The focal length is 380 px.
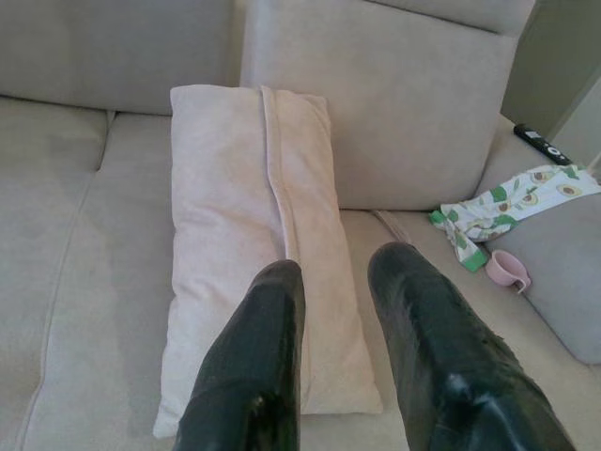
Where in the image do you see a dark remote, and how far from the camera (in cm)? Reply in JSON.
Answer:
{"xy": [544, 143], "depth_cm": 92.2}

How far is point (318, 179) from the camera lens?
58.1 cm

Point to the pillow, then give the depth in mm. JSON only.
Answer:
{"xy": [254, 226], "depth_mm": 497}

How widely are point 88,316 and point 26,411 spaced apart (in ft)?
0.411

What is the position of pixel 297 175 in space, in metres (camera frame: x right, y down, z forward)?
(-0.006, -0.082, 0.558)

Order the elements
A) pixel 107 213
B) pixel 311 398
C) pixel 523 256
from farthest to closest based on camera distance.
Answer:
pixel 523 256 > pixel 107 213 > pixel 311 398

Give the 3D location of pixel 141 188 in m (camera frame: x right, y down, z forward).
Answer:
(-0.313, -0.084, 0.738)

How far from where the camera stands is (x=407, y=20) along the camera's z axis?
70.8 cm

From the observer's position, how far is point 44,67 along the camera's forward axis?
0.853 metres

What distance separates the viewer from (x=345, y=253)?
1.860 ft

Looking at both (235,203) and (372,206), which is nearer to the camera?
(235,203)

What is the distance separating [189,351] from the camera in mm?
424

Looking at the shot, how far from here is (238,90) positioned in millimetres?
610

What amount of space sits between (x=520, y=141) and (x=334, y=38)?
56.9 cm

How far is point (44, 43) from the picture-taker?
0.834 metres

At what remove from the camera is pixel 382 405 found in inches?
19.86

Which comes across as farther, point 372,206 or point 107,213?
point 372,206

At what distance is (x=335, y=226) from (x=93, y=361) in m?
0.367

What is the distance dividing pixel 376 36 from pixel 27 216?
2.241 ft
